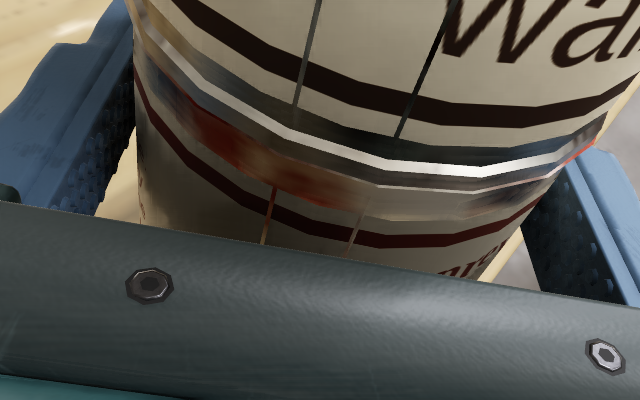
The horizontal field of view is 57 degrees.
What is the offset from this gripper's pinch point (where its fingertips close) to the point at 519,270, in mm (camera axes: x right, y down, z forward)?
(459, 196, 1225)

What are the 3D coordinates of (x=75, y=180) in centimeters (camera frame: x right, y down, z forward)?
(-3.8, -0.3, 9.1)

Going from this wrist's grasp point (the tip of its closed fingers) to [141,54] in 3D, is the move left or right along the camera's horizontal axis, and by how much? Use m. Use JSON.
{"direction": "left", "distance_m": 0.034}

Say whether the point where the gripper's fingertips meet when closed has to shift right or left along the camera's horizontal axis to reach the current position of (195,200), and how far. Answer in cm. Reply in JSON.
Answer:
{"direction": "left", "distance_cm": 2.6}

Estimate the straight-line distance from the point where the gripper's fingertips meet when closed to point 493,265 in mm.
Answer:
113

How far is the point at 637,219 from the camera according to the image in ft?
0.361

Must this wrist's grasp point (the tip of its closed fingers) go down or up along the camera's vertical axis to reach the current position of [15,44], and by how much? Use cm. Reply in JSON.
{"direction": "up", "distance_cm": 3.2}

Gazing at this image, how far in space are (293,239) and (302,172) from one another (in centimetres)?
1.5

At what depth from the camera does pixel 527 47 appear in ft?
0.212

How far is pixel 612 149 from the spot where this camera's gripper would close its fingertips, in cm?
181.2

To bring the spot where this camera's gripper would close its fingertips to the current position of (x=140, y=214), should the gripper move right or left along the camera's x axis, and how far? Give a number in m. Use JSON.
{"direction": "left", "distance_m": 0.045}

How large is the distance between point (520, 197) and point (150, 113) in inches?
2.41

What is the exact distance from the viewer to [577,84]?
72 millimetres

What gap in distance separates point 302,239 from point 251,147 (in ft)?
0.060

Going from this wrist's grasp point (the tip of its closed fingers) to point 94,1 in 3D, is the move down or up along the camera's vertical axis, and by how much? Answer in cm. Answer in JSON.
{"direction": "up", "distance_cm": 5.9}

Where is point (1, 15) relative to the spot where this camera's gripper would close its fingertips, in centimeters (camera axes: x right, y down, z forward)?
(-14.2, -4.7, 10.5)

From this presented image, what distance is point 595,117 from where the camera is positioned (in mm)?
85

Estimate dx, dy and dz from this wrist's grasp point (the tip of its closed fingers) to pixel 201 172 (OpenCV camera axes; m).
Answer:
(-0.024, 0.028, -0.056)

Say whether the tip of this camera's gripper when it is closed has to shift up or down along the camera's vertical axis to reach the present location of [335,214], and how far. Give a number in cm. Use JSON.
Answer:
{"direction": "down", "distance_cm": 3.5}

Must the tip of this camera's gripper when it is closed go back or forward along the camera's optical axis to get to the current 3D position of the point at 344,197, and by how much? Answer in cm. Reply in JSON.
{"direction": "back", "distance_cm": 6.5}
